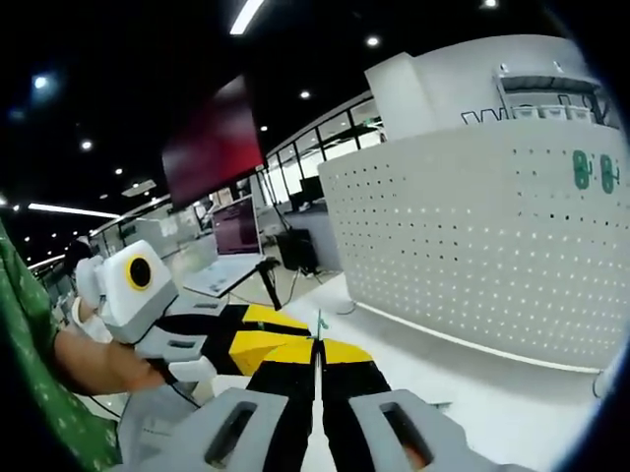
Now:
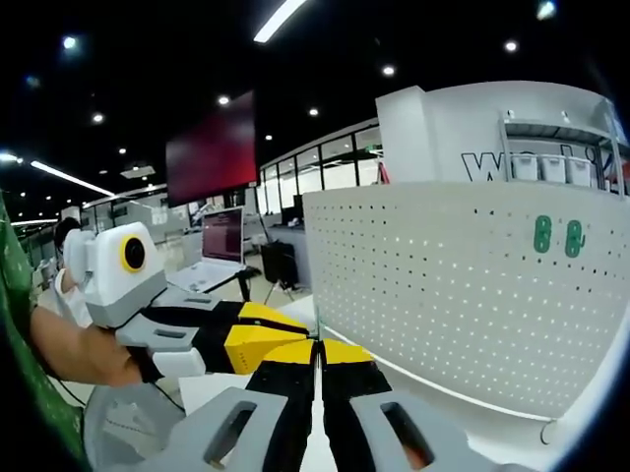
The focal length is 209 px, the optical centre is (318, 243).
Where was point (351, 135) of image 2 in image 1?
[347, 111]
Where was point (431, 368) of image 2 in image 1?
[474, 328]
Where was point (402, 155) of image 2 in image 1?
[401, 123]
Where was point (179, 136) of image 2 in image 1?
[172, 140]
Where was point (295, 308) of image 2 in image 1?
[325, 290]
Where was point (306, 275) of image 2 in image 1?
[326, 256]
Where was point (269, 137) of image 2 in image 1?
[264, 128]
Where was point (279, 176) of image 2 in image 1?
[281, 165]
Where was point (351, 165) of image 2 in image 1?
[352, 142]
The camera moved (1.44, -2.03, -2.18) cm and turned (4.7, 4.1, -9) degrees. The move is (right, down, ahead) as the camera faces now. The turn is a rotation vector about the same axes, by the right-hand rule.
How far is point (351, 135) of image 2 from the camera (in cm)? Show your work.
Same point in image 1: (347, 111)
Lens distortion: too large to triangulate
Depth by eye ≈ 373.4 cm
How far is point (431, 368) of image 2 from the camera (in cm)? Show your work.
Same point in image 1: (474, 328)
Lens distortion: too large to triangulate
Depth by eye ≈ 29.6 cm
